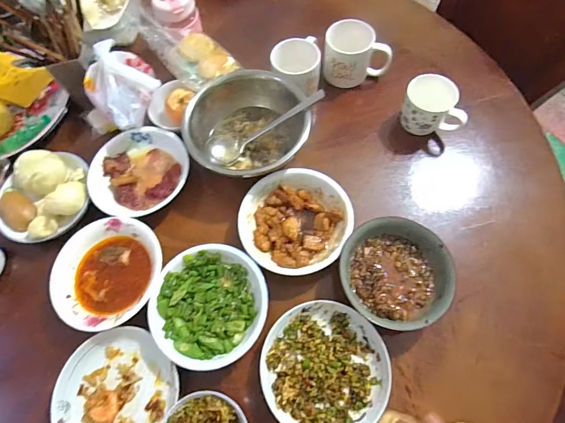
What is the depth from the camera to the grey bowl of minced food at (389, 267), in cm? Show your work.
Edge pixels: (339, 275), (455, 275)
Real size across the view ≈ 17.9 cm
Apparent size = 455 − 339 = 116 px
Focal length ≈ 350 px
Distance from the camera = focal length × real size / apparent size = 350 × 17.9 / 116 = 54.0 cm
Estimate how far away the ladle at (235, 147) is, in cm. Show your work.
Edge pixels: (208, 147), (324, 96)
Real size across the view ≈ 22.9 cm
Apparent size = √((324 − 208)² + (147 − 96)²) = 127 px
Distance from the camera = focal length × real size / apparent size = 350 × 22.9 / 127 = 63.1 cm
